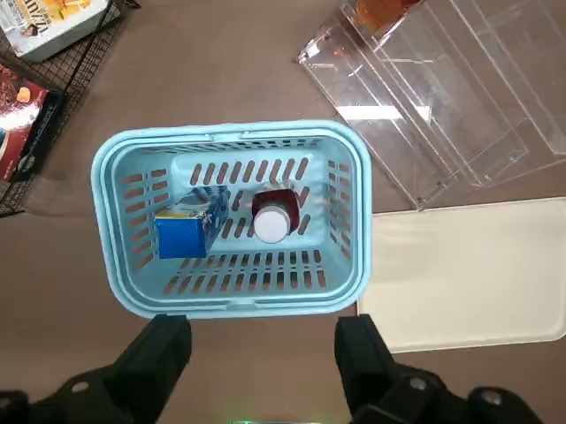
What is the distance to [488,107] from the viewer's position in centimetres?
53.7

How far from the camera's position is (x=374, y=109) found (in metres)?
0.541

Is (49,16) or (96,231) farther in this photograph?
(96,231)

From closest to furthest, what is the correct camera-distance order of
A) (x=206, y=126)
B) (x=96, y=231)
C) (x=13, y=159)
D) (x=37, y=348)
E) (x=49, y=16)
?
(x=206, y=126), (x=49, y=16), (x=13, y=159), (x=96, y=231), (x=37, y=348)

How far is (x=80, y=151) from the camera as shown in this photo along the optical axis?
1.843 feet

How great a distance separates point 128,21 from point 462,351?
79.7 centimetres

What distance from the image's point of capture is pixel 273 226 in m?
0.374

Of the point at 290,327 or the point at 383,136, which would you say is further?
the point at 290,327

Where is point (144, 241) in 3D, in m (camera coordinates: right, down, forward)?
(-0.196, 0.036, 0.474)

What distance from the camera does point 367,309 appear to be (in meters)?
0.614

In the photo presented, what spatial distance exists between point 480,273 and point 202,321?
1.650ft

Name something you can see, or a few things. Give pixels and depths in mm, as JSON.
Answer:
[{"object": "shopping basket", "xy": [233, 306], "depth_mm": 427}, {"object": "Oreo cookies", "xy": [194, 223], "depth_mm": 400}]

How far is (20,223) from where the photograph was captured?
0.591 m

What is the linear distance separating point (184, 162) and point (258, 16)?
0.831 ft

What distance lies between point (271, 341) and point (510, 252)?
0.452 metres

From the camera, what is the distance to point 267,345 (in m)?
0.635

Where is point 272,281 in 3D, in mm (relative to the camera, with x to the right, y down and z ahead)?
(-18, 91, 472)

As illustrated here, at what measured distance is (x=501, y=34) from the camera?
51.4 centimetres
